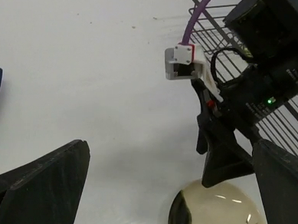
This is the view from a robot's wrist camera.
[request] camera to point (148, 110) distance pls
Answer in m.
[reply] 0.511
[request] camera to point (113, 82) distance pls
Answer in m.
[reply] 0.528
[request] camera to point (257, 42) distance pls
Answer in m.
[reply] 0.298
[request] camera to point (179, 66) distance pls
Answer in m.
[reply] 0.317
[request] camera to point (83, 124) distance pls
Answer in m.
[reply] 0.461
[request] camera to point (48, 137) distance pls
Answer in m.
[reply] 0.435
